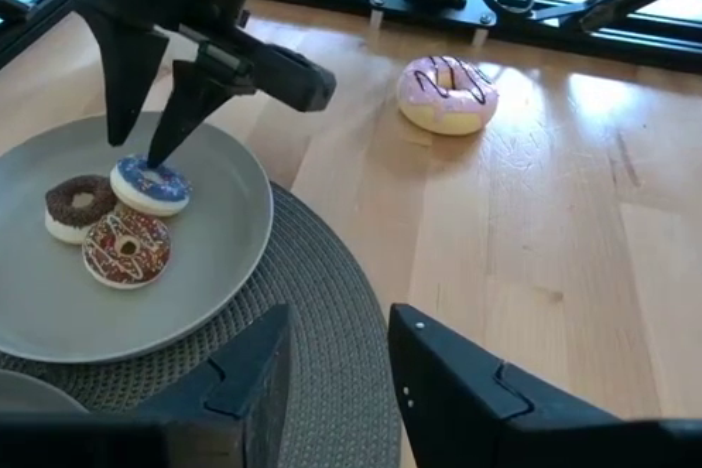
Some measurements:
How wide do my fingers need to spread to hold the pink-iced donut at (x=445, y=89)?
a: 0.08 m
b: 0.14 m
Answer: a
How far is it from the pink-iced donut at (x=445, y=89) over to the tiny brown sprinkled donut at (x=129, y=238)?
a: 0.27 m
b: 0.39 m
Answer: a
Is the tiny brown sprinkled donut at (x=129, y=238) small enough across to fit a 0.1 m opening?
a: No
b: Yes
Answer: b
